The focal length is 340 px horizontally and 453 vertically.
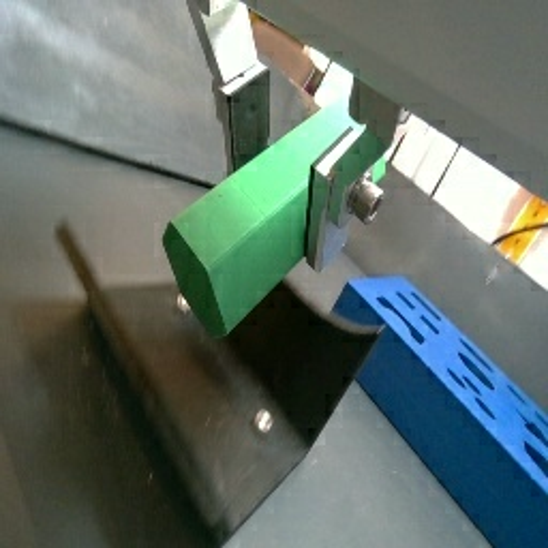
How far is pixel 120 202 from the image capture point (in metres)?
0.28

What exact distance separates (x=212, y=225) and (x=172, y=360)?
3.43 inches

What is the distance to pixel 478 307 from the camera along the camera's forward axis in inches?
20.26

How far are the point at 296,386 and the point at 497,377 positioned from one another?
31.9 centimetres

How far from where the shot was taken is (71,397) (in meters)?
0.14

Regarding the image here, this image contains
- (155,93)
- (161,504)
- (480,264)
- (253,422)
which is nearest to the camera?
(161,504)

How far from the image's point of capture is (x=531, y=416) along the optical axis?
0.35 metres

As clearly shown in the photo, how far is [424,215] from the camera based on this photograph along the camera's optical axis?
22.25 inches

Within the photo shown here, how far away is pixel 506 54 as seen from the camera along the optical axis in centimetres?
5.2

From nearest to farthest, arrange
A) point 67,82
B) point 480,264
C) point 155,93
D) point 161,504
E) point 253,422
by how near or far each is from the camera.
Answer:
point 161,504 < point 253,422 < point 67,82 < point 155,93 < point 480,264

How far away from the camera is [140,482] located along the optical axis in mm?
133

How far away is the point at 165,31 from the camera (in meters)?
0.39

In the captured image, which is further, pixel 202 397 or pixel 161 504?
pixel 202 397

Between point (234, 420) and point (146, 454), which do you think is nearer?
point (146, 454)

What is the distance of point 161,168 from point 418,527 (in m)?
0.34

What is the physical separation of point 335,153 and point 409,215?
0.51 metres

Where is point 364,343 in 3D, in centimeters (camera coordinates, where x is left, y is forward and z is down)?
(-5.0, 17.3, 2.7)

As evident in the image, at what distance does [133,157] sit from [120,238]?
121 mm

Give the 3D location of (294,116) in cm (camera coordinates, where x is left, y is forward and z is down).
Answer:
(-5.2, 66.1, -23.4)

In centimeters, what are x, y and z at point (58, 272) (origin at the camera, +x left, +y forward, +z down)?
(11.6, 18.5, 0.0)

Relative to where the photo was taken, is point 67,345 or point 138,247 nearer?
point 67,345

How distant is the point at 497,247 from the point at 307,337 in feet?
1.70

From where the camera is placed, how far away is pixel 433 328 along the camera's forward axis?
0.38m
